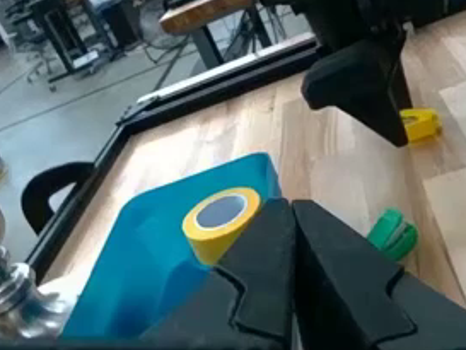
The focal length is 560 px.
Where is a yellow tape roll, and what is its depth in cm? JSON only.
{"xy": [215, 221], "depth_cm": 40.6}
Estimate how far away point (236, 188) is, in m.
0.431
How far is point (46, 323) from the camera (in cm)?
39.1
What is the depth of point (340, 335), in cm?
7.0
